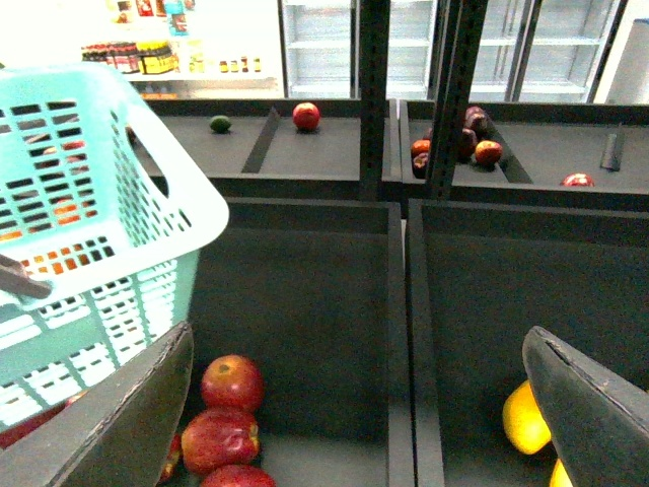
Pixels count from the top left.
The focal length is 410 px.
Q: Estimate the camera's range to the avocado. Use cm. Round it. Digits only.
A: 142
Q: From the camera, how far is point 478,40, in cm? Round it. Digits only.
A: 71
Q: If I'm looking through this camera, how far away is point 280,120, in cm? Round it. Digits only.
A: 155
